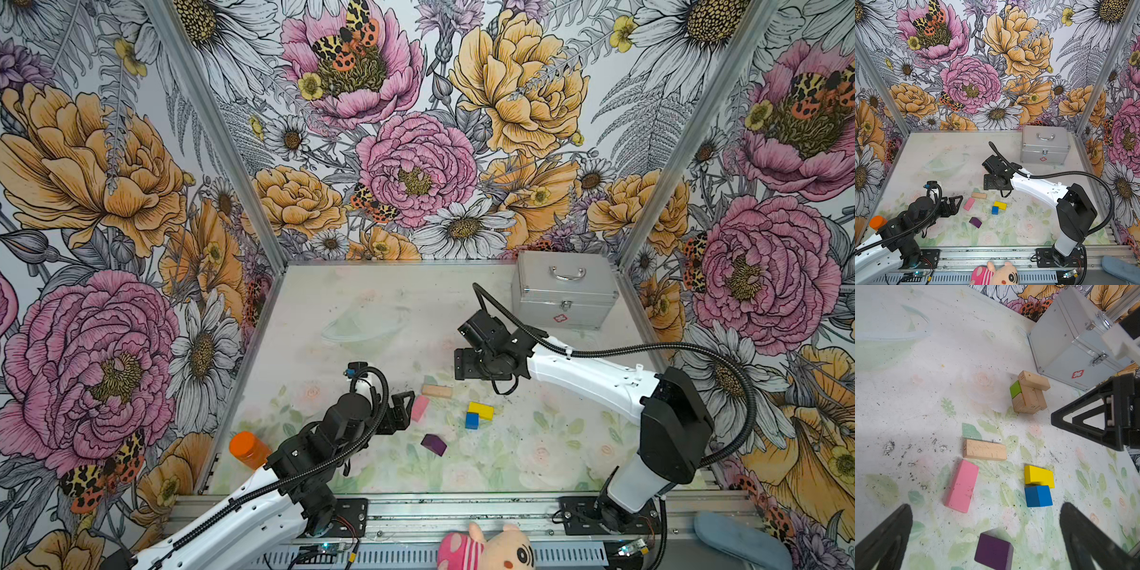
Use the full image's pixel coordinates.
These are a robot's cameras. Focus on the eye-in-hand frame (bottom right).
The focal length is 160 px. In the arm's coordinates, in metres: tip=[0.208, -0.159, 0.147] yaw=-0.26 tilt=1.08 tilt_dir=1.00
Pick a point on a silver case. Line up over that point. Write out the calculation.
Silver case: at (1068, 349)
Spot straight below the gripper: (930, 519)
Gap right in the picture ≈ 0.262 m
Gap up in the picture ≈ 0.349 m
Picture right, in the arm's axes = (cos(yaw), sin(yaw)) = (cos(-0.26), sin(-0.26)) = (0.966, -0.257)
Picture up, in the arm's axes = (-sin(yaw), cos(yaw)) = (0.257, 0.966)
Move = gap right × picture right + gap up × picture up = 0.262 × (0.966, -0.257) + 0.349 × (0.257, 0.966) = (0.343, 0.270) m
Target = tip + move = (0.208, -0.159) + (0.343, 0.270) = (0.551, 0.111) m
Distance to move = √(0.343² + 0.270²) = 0.437 m
Lined up to begin with (within 0.02 m)? 0.437 ≥ 0.02, so no
